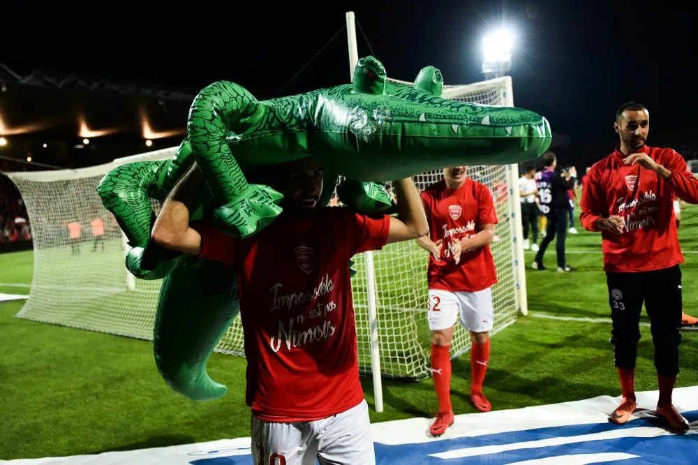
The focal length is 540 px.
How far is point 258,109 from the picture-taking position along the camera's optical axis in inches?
60.0

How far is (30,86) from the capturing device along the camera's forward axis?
18.5 m

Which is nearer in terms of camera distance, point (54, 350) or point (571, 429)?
point (571, 429)

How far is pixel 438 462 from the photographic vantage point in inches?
117

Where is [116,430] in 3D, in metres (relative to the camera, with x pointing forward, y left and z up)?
(3.86, 1.65, -1.40)

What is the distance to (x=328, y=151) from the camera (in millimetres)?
1469

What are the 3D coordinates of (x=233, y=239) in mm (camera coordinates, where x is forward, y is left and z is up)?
(1669, 354, -22)

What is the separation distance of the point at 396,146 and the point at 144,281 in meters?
8.39

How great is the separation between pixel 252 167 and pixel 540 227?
12.6 metres

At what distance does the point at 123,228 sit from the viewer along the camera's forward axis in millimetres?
1717

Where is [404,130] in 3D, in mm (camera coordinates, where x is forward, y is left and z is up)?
(1336, -136, 251)

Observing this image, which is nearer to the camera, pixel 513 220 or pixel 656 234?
pixel 656 234

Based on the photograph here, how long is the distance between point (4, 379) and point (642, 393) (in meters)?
5.51

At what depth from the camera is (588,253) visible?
991 cm

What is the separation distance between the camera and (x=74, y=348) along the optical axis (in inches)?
245

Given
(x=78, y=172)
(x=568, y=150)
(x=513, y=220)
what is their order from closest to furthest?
1. (x=513, y=220)
2. (x=78, y=172)
3. (x=568, y=150)

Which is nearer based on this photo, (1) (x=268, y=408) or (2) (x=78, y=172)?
(1) (x=268, y=408)

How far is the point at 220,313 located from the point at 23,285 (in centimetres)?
1218

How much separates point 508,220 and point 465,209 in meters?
2.85

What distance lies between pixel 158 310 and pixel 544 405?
279 cm

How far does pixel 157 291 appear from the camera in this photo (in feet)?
25.6

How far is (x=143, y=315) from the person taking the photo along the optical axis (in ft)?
24.0

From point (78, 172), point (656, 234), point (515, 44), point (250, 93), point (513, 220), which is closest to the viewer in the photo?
point (250, 93)
